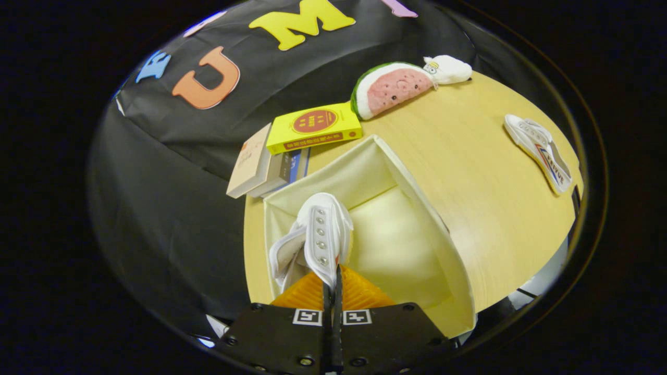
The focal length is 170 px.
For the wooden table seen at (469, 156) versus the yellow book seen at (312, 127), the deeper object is the yellow book.
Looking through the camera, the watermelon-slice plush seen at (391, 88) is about 36.6 centimetres away.
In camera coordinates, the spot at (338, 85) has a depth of 58.2 centimetres.
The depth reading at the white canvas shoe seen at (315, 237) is 13.8 centimetres.
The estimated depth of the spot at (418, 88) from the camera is 37.3 centimetres.
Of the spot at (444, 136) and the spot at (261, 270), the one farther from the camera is the spot at (261, 270).
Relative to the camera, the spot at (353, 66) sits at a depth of 51.1 centimetres.
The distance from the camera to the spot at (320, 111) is 47.2 centimetres.
